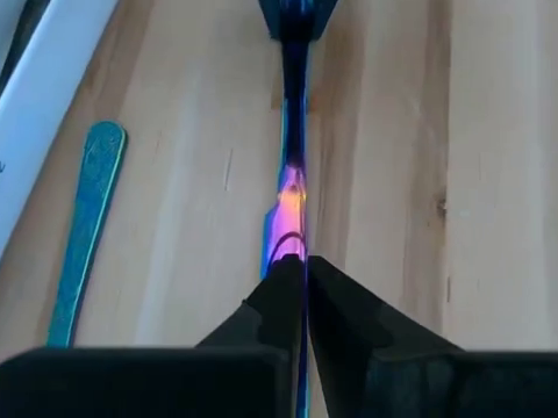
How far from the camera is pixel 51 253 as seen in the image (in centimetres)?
17.4

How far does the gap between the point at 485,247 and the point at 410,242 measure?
3.4 cm

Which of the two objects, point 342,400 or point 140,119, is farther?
point 140,119

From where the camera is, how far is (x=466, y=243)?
0.574 feet

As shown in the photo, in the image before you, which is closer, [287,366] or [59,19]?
[287,366]

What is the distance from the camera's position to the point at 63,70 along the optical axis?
17.4 cm

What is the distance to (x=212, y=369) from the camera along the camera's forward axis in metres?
0.04

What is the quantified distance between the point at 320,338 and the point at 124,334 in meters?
0.11

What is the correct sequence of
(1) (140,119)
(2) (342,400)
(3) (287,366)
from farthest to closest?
1. (1) (140,119)
2. (2) (342,400)
3. (3) (287,366)

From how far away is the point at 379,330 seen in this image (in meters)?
0.07

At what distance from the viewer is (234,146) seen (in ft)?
0.61

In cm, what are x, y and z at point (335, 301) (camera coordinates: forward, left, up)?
(7.7, -1.1, -1.9)

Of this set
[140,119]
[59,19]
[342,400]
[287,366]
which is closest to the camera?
[287,366]

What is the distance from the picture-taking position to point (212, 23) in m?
0.20

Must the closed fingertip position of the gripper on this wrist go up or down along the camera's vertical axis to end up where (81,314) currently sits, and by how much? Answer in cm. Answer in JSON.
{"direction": "down", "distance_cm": 2.8}

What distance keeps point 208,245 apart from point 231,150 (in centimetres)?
4.8

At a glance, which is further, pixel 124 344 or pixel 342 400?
pixel 124 344

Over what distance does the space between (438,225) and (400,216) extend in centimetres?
1.8

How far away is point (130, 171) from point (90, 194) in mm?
21

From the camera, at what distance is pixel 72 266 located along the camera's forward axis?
169 millimetres

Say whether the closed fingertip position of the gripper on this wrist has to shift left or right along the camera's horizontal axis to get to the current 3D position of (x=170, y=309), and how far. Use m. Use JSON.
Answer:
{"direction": "left", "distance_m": 0.057}

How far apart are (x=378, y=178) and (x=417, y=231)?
3.1 centimetres

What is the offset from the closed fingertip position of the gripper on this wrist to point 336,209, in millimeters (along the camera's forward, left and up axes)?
(70, -18, 18)

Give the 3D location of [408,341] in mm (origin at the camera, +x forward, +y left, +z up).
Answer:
(62, -21, -21)

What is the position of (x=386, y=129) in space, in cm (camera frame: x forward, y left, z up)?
(18.9, -5.3, 3.9)

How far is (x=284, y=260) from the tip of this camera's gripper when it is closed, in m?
0.01

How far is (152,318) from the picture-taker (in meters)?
0.17
